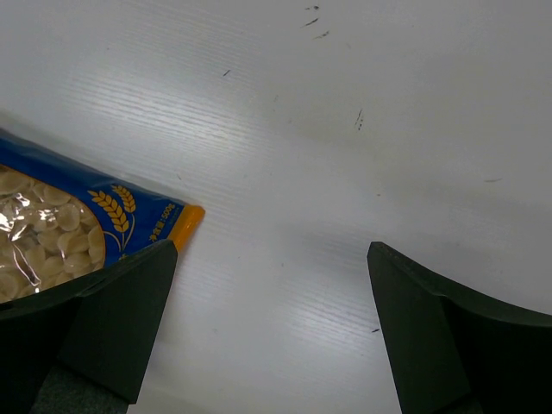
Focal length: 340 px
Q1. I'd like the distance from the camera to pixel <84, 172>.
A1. About 279mm.

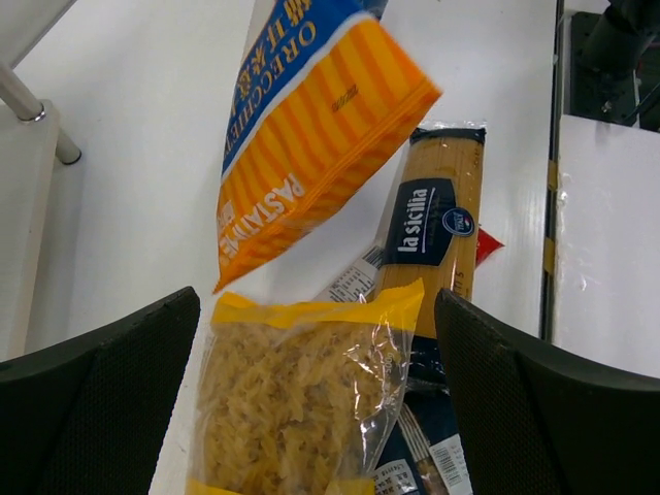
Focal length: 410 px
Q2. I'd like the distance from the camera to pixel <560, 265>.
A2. About 388mm.

